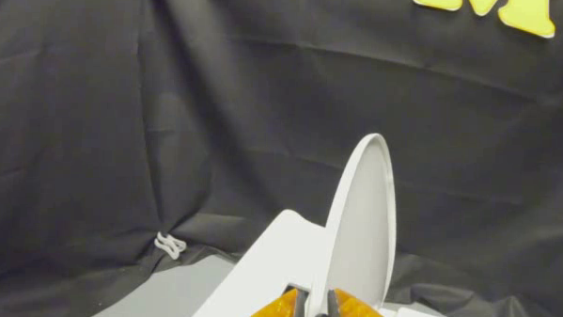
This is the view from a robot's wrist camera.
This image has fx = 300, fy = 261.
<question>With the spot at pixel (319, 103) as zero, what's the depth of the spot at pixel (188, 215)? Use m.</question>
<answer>0.333m</answer>
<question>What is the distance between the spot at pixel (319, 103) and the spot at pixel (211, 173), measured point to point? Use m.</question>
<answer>0.565m</answer>
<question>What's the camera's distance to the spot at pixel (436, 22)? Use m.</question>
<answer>0.640m</answer>
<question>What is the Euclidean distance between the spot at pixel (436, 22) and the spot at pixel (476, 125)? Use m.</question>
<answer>0.353m</answer>
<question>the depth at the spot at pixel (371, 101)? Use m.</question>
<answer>0.834m</answer>
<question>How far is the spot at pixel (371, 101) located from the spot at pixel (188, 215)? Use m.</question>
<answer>0.908m</answer>
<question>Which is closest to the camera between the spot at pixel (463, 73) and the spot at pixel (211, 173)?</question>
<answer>The spot at pixel (463, 73)</answer>
